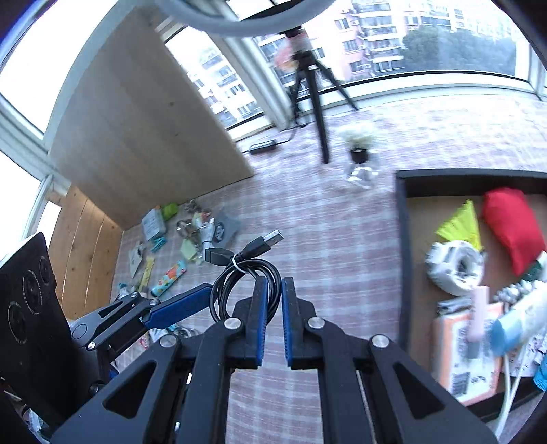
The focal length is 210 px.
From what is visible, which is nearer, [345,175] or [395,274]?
[395,274]

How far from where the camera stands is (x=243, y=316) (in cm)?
8.5

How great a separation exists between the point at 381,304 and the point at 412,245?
0.273ft

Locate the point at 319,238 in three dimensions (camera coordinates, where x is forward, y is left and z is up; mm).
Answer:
(291, -63, -15)

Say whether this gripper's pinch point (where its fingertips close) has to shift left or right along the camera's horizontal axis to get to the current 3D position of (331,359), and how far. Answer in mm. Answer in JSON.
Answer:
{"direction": "right", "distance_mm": 18}

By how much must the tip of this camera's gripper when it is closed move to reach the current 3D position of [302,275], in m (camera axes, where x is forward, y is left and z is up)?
(0.152, -0.037, -0.028)

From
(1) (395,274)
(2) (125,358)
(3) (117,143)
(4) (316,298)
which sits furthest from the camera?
(2) (125,358)

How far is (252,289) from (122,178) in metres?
0.425

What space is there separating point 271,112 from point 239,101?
83 millimetres

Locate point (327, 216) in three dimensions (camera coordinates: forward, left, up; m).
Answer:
(0.299, -0.078, 0.017)

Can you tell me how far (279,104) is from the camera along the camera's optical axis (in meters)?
0.378

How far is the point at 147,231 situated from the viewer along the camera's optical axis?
18.19 inches

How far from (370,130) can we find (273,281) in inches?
8.49

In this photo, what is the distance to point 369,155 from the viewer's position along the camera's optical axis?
249 mm

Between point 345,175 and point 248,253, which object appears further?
point 345,175

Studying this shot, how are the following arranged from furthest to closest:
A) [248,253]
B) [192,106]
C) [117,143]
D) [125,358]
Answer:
[125,358] > [117,143] > [192,106] > [248,253]

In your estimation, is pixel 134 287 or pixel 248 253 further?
pixel 134 287

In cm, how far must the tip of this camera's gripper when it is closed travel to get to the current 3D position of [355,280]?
15.7

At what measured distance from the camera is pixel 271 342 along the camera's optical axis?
0.849ft

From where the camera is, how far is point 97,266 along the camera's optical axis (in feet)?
1.659

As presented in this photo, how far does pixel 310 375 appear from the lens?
0.714 feet

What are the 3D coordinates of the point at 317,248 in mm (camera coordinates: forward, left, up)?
(286, -61, -29)

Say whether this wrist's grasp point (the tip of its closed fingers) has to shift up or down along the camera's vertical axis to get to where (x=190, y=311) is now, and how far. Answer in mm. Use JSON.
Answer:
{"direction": "down", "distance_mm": 21}

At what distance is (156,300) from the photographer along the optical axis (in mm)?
125

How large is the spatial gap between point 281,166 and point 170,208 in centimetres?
28.3

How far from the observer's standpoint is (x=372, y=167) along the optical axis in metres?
0.288

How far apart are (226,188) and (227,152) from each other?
87 millimetres
